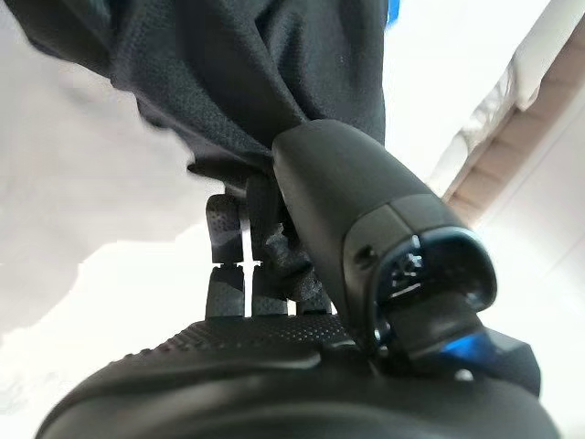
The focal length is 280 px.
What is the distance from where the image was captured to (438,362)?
0.161 ft

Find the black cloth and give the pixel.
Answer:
(229, 64)

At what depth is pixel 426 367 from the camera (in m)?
0.05
